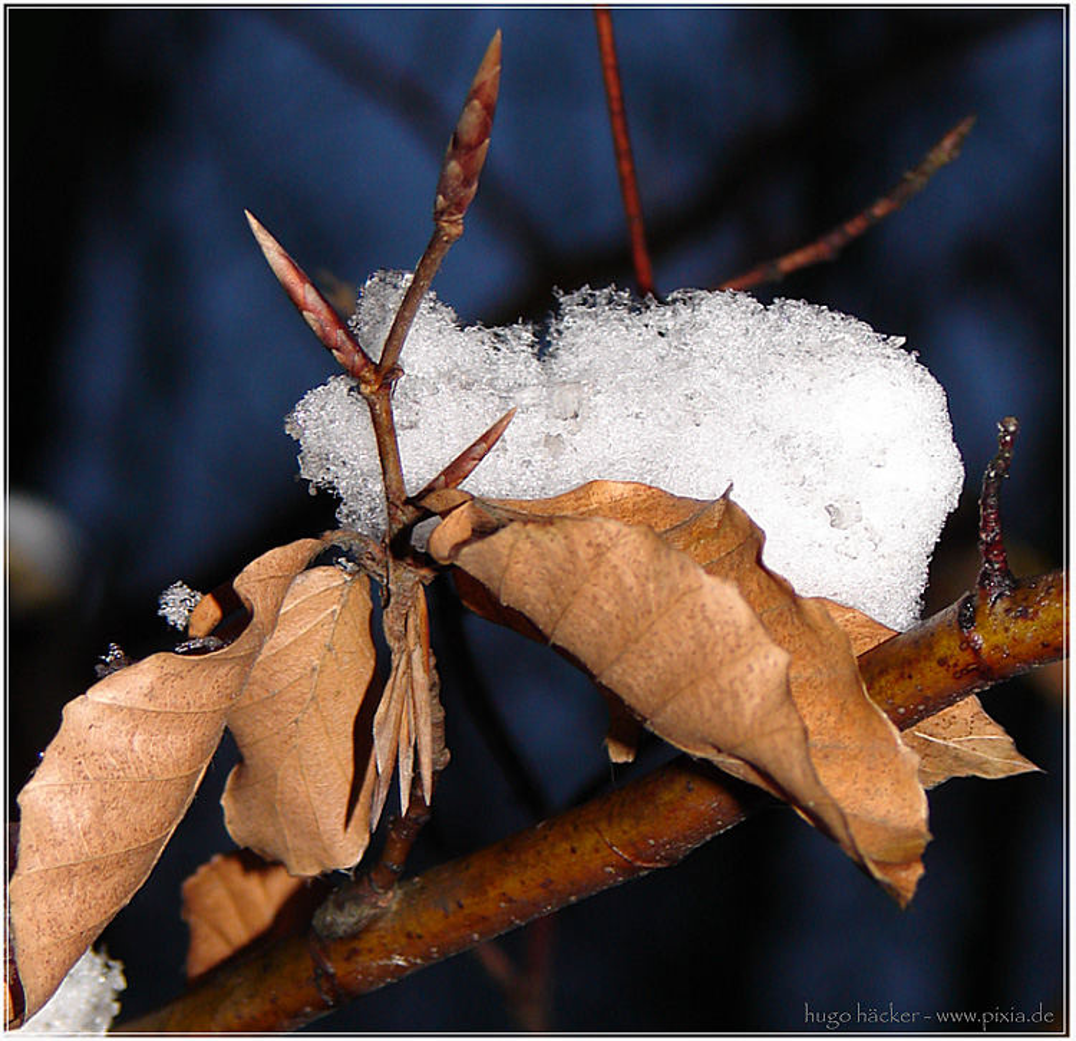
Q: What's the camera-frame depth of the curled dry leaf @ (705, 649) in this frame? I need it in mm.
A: 133
